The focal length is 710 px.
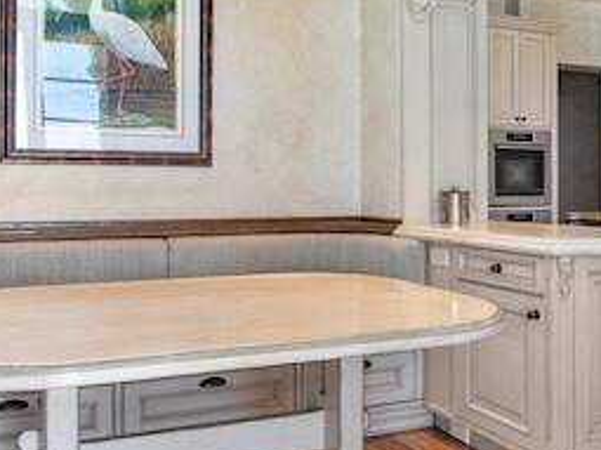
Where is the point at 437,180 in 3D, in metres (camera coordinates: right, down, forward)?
(0.66, -0.23, 3.43)

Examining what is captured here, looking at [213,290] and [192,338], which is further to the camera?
[213,290]

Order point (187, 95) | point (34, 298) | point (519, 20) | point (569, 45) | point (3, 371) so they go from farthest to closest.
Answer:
point (569, 45), point (519, 20), point (187, 95), point (34, 298), point (3, 371)

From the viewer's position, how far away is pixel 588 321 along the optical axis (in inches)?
101

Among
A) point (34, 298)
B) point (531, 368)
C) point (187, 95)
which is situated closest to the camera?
point (34, 298)

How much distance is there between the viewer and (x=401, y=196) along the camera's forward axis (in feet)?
11.2

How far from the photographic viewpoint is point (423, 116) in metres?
3.35

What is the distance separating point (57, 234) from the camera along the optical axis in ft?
9.87

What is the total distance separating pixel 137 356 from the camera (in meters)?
1.43

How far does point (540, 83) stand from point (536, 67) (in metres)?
0.13

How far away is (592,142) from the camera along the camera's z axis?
6979mm

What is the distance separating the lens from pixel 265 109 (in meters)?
3.52

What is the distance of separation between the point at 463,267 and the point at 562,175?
176 inches

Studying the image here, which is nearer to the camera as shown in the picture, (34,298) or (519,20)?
(34,298)

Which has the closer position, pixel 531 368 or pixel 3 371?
pixel 3 371

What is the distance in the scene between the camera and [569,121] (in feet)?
23.0

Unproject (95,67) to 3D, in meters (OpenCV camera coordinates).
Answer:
(-0.92, -0.72, 3.12)

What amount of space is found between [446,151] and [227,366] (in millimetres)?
2240

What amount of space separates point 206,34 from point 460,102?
4.26 feet

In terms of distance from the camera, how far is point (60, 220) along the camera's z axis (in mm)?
3141

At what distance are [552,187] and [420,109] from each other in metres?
2.50

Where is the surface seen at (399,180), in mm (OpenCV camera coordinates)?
(477, -225, 3413)

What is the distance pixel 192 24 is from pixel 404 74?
3.40 ft
